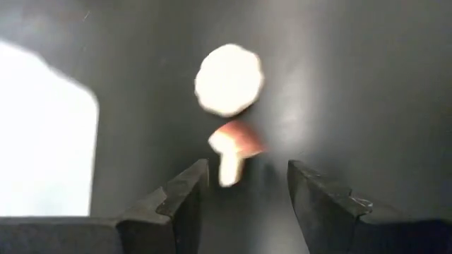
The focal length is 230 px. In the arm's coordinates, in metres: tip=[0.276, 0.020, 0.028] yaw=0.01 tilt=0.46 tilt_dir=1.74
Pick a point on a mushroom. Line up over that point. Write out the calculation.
Mushroom: at (233, 152)
Going straight down, the gripper lands at: (248, 165)
Error right in the image ≈ -0.008 m
Error up in the image ≈ 0.008 m
Image right, in the arm's axes = (cos(yaw), sin(yaw)) = (cos(0.01), sin(0.01)) = (1.000, 0.010)
Image up, in the arm's axes = (-sin(yaw), cos(yaw)) = (-0.010, 1.000)
Move = error right · image right + error up · image up = -0.008 · (1.000, 0.010) + 0.008 · (-0.010, 1.000) = (-0.008, 0.008) m
Goal = tip + move = (0.276, 0.020) + (-0.008, 0.008) = (0.268, 0.028) m
Distance to move = √((-0.008)² + 0.008²) = 0.011 m
Lined up to begin with (within 0.02 m)? 0.011 < 0.02, so yes
